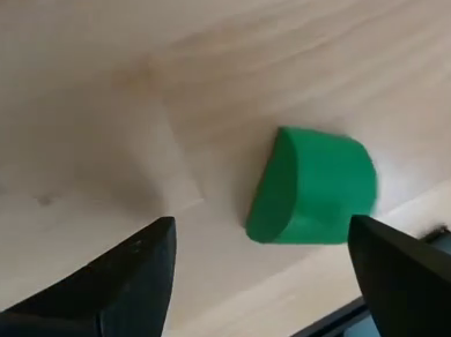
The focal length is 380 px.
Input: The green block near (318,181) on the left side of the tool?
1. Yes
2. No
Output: 2
